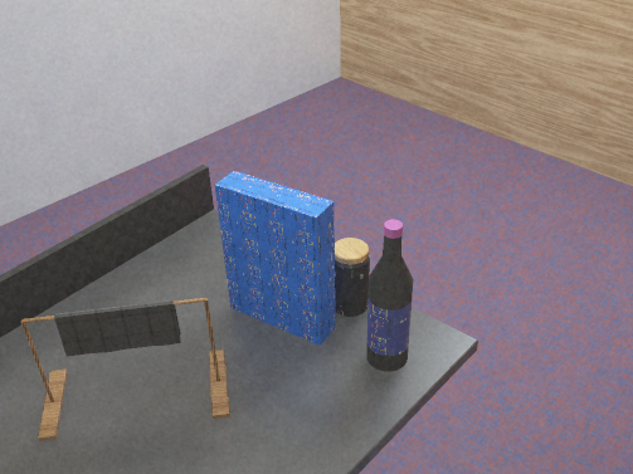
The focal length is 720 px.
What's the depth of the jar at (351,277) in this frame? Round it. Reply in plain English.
The scene depth at the jar at (351,277) is 1.4 metres.
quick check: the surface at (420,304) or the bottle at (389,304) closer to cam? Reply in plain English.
Of the surface at (420,304) and the bottle at (389,304), the one in front from the camera's view is the bottle at (389,304).
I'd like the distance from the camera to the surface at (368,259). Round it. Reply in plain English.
The distance from the camera to the surface at (368,259) is 1.4 metres.
